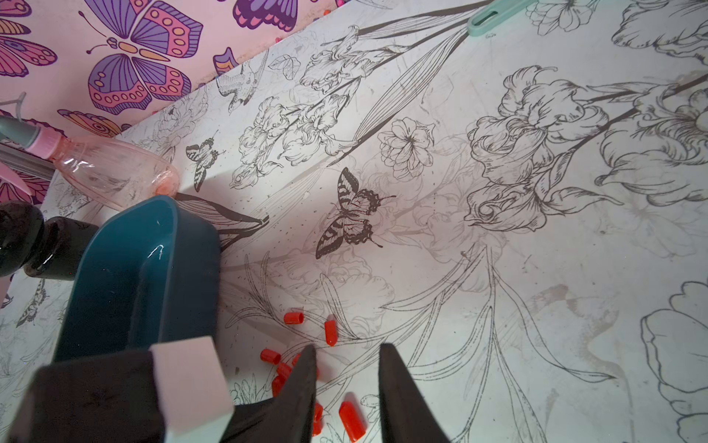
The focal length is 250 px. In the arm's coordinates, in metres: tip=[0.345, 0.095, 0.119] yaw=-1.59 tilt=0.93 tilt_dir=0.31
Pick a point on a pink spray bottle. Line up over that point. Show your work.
Pink spray bottle: at (114, 171)
Spot straight below the gripper: (405, 345)
Gap right in the picture: about -0.336 m
Gap up in the picture: about 0.178 m
Picture right, in the arm's axes = (cos(yaw), sin(yaw)) = (cos(-1.59), sin(-1.59)) = (-0.019, -1.000)
Picture up, in the arm's axes = (-sin(yaw), cos(yaw)) = (1.000, -0.019)
Move = gap right * picture right + gap up * picture up = -0.336 * (-0.019, -1.000) + 0.178 * (1.000, -0.019) = (0.184, 0.333) m
Target = tip + move = (0.345, 0.095) + (0.184, 0.333) = (0.529, 0.428) m
Length of the move = sqrt(0.184^2 + 0.333^2) = 0.380 m
Lined up before the move (within 0.02 m)? 0.380 >= 0.02, so no
